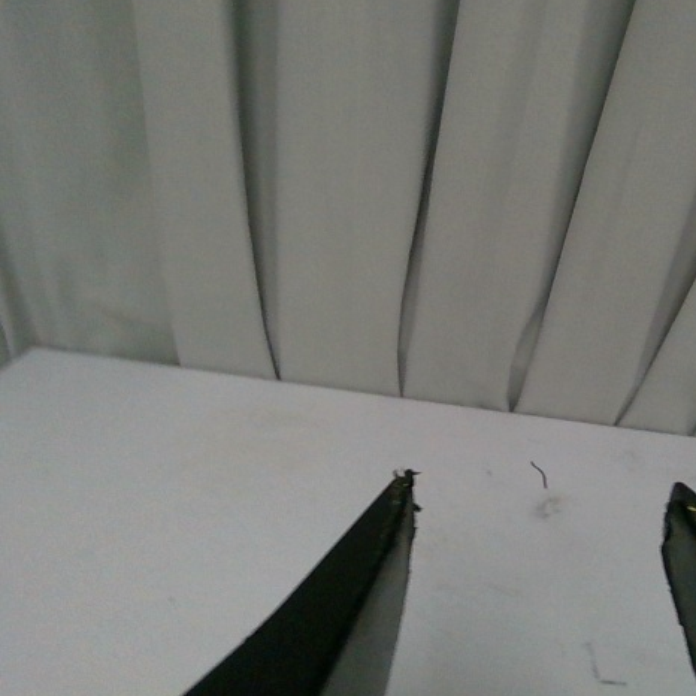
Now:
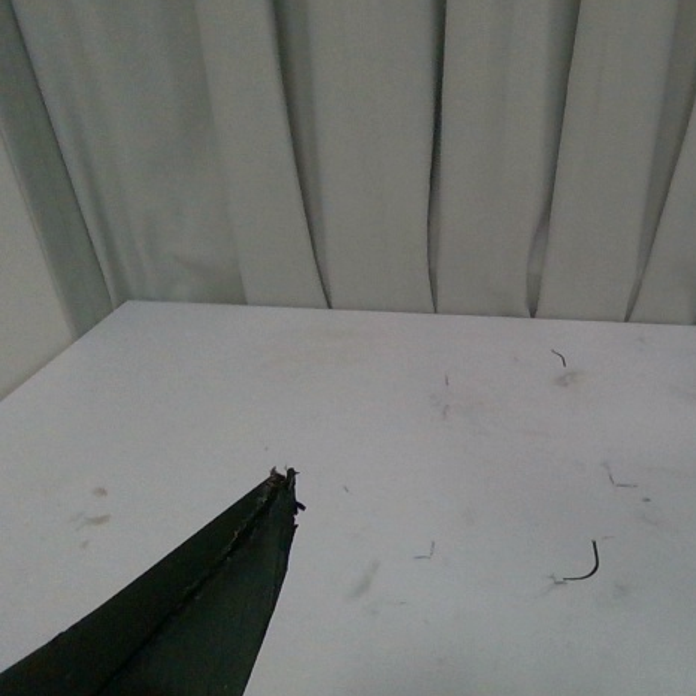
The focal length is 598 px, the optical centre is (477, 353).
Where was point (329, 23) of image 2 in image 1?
[303, 64]
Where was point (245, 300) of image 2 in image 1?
[177, 361]
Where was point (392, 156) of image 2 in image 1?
[366, 226]
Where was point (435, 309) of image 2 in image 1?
[401, 393]
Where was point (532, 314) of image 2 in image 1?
[511, 408]
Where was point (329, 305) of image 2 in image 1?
[277, 376]
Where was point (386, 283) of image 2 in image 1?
[345, 360]
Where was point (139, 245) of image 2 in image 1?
[48, 288]
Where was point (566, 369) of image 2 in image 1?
[547, 492]
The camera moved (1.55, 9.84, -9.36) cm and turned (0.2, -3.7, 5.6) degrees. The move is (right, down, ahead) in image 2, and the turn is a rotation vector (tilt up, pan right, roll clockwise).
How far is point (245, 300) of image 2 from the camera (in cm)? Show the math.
Match in image 1: (177, 361)
Lens distortion: small
Corrected for the turn = (177, 361) rotated by (-0.2, 3.7, -5.6) degrees = (226, 389)
Shift in y = 389 - 300 = 89 px
Pixels from centre = 389 - 353 = 36 px
Depth = (focal length × move down - pixels from centre × move ahead) / shift = (598 × 9.84 - 36 × (-9.36)) / 89 = (5884.32 - (-336.96)) / 89 = 6221.28 / 89 = 69.9 cm
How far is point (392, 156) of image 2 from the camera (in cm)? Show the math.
Match in image 1: (366, 226)
Lens distortion: small
Corrected for the turn = (366, 226) rotated by (-0.2, 3.7, -5.6) degrees = (394, 239)
Shift in y = 239 - 156 = 83 px
Pixels from centre = 239 - 353 = -114 px
Depth = (focal length × move down - pixels from centre × move ahead) / shift = (598 × 9.84 - (-114) × (-9.36)) / 83 = (5884.32 - 1067.04) / 83 = 4817.28 / 83 = 58.0 cm
